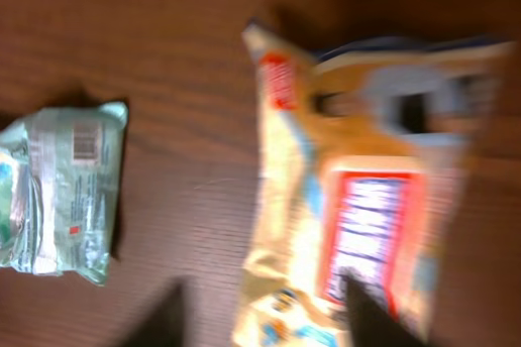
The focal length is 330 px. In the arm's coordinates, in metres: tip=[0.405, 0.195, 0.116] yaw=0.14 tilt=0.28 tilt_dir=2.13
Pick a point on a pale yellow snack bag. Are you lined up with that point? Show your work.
Pale yellow snack bag: at (374, 107)
Going straight down, the gripper lands at: (276, 211)
Error right in the picture ≈ 0.046 m
Error up in the picture ≈ 0.058 m
Picture right, in the arm's axes = (cos(yaw), sin(yaw)) = (cos(0.14), sin(0.14)) = (0.990, 0.140)
Picture up, in the arm's axes = (-sin(yaw), cos(yaw)) = (-0.140, 0.990)
Move = error right * picture right + error up * picture up = 0.046 * (0.990, 0.140) + 0.058 * (-0.140, 0.990) = (0.037, 0.064) m
Target = tip + move = (0.405, 0.195) + (0.037, 0.064) = (0.442, 0.259) m
Length of the move = sqrt(0.037^2 + 0.064^2) = 0.074 m
Lined up (within 0.02 m)? 0.074 >= 0.02, so no
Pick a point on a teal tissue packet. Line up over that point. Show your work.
Teal tissue packet: at (64, 141)
Going straight down, the gripper lands at: (276, 211)
Error right in the picture ≈ -0.125 m
Error up in the picture ≈ 0.041 m
Picture right, in the arm's axes = (cos(yaw), sin(yaw)) = (cos(0.14), sin(0.14)) = (0.990, 0.140)
Picture up, in the arm's axes = (-sin(yaw), cos(yaw)) = (-0.140, 0.990)
Move = error right * picture right + error up * picture up = -0.125 * (0.990, 0.140) + 0.041 * (-0.140, 0.990) = (-0.129, 0.023) m
Target = tip + move = (0.405, 0.195) + (-0.129, 0.023) = (0.276, 0.218) m
Length of the move = sqrt((-0.129)^2 + 0.023^2) = 0.131 m
Lined up already (within 0.02 m)? 0.131 >= 0.02, so no
